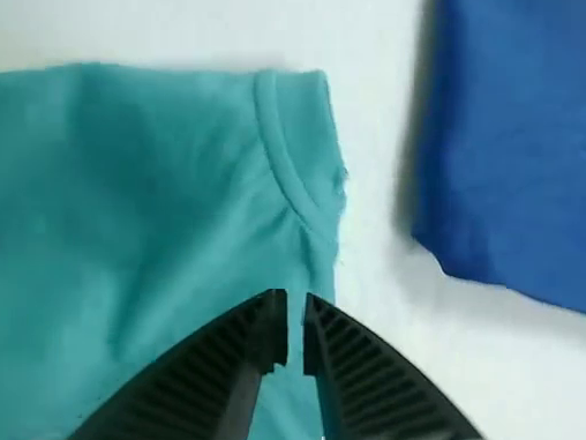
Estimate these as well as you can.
The spot at pixel (427, 83) is at a depth of 0.228 m.
The vector from the spot at pixel (427, 83) to the spot at pixel (432, 269) has a length of 0.082 m.
The spot at pixel (255, 131) appears at a camera distance of 0.222 m.
Along the camera's viewing axis, the spot at pixel (243, 282) is 0.219 m out.
In this image, the depth of the spot at pixel (103, 87) is roughly 0.218 m.
